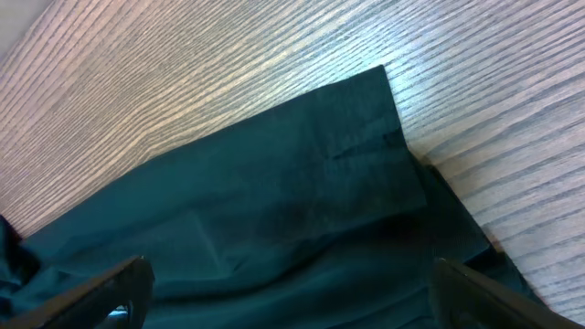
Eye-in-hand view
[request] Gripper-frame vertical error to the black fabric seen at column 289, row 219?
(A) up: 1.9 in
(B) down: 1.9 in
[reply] B
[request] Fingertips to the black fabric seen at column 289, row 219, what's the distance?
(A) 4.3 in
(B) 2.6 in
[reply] A
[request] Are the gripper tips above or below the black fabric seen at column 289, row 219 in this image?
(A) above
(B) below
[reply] B
